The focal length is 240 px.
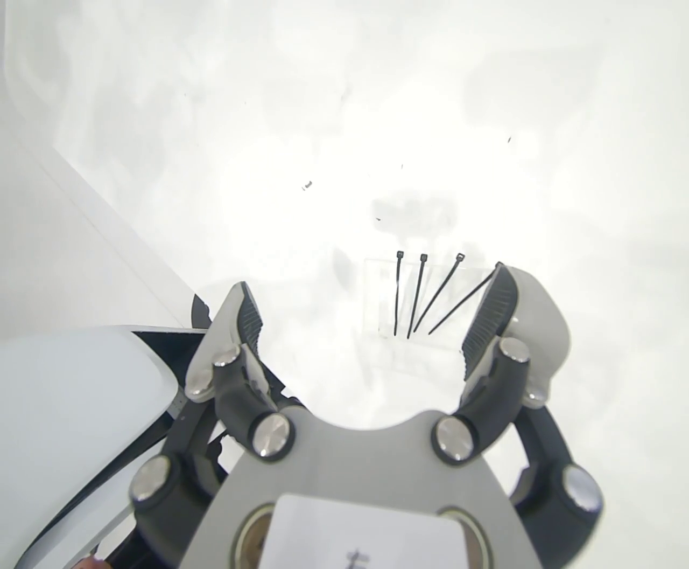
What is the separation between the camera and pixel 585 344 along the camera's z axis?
0.600 ft

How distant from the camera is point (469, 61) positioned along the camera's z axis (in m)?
0.169

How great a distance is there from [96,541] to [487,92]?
533mm

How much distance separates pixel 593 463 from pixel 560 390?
6.8 cm

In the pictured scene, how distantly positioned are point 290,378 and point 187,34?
14.70 inches

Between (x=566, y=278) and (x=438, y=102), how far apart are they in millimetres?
162

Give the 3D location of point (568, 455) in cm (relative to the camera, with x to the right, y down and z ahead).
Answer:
(5.5, 5.2, 6.5)

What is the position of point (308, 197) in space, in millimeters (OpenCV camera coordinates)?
(-54, -66, 230)

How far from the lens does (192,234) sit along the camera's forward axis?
0.941ft

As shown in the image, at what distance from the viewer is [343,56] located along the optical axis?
7.66 inches

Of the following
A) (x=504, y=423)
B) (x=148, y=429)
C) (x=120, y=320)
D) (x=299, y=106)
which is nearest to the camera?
(x=504, y=423)

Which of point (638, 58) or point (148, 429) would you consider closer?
point (638, 58)

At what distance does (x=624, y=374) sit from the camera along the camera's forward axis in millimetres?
179

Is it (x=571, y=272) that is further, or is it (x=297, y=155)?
(x=297, y=155)

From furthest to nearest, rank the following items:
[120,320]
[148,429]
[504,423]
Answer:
1. [120,320]
2. [148,429]
3. [504,423]

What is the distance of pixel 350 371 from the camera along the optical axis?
256mm

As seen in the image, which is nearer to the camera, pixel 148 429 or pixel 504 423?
pixel 504 423

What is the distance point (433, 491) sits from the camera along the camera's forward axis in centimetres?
4.9

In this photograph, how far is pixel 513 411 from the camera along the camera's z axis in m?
0.065

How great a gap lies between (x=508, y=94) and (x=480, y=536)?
223 millimetres

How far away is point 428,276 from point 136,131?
0.367 metres

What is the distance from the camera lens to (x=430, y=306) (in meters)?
0.215

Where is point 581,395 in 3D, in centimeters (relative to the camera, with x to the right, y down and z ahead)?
(17.1, 10.2, 19.0)
